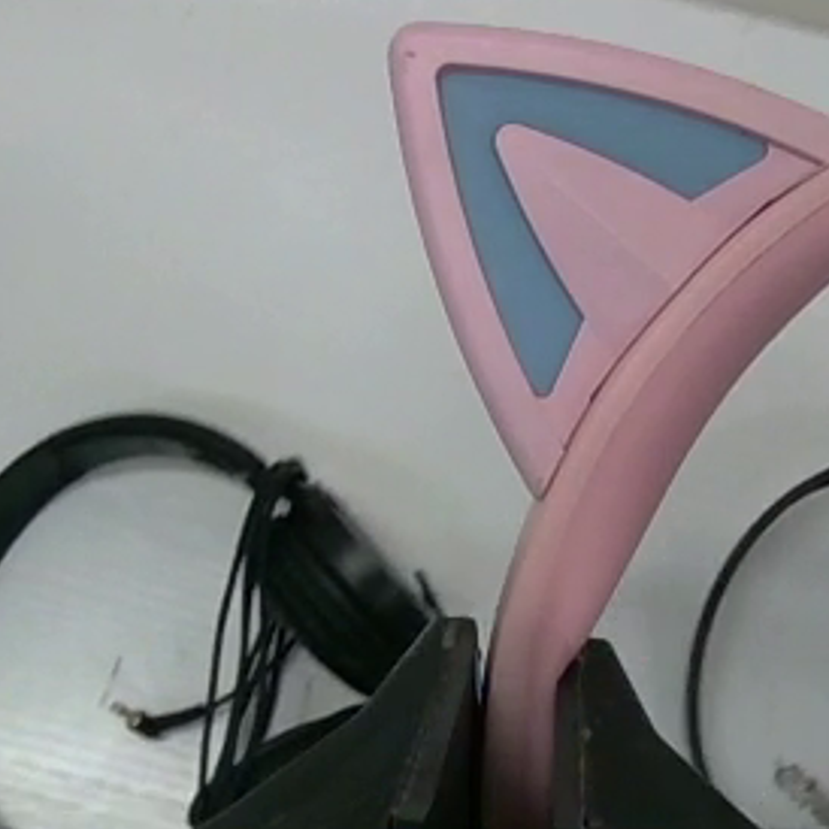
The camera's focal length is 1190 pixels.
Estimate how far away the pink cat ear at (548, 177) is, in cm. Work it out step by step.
True size ≈ 4.6 cm
Endpoints: (398, 38), (676, 295)
Size in pixels = sqrt((676 - 398)^2 + (295 - 38)^2) = 379 px
Distance from the camera = focal length * true size / size in pixels = 1190 * 4.6 / 379 = 14.4 cm
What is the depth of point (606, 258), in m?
0.13
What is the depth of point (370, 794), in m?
0.09
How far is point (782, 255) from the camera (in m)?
0.13
